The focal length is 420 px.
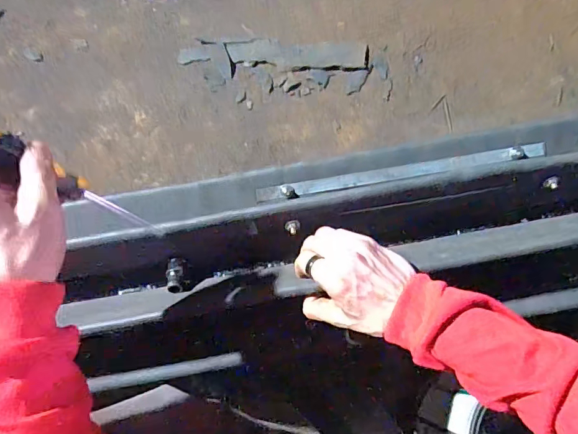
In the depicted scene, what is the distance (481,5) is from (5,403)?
1003 millimetres

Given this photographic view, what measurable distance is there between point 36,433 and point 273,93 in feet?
2.334

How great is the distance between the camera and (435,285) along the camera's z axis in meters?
0.362

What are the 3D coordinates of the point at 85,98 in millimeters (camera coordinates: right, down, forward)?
(-410, -239, 846)

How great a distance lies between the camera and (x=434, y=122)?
0.812 metres

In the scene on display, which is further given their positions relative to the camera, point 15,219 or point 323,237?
point 323,237

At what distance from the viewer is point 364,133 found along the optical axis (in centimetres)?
81.0

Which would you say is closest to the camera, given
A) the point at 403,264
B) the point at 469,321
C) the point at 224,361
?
the point at 469,321

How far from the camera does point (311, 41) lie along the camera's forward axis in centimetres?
86.1

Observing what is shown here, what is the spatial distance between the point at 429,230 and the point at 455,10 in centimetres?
60.8

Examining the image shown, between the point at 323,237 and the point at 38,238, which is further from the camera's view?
the point at 323,237

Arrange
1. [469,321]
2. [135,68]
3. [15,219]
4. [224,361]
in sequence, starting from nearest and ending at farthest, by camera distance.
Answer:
[15,219]
[469,321]
[224,361]
[135,68]

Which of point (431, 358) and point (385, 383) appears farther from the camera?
point (385, 383)

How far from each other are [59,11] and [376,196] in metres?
0.852

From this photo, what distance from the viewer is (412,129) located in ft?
2.668

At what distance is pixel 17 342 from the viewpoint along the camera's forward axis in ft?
0.789

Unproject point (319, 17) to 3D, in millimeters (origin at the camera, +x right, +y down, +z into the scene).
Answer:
(64, -417, 877)

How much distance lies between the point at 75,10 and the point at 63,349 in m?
0.887

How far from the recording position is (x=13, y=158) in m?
0.281

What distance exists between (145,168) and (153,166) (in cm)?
1.6

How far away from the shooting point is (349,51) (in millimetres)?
847

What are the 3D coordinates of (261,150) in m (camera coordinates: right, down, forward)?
(-0.052, -0.126, 0.802)

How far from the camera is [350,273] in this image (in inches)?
14.07
